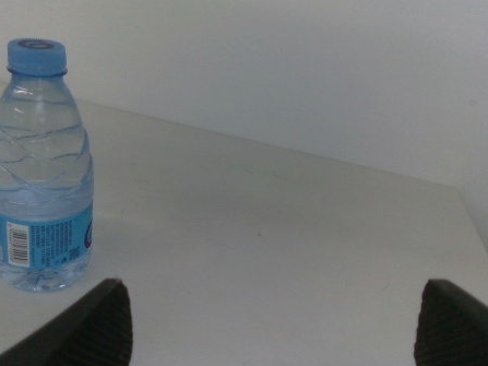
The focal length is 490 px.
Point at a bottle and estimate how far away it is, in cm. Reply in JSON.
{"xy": [39, 184], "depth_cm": 30.8}
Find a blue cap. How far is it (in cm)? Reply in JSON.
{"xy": [35, 54], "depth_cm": 28.3}
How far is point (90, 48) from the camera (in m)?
0.64
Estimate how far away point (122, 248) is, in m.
0.40
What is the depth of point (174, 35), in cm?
61.3
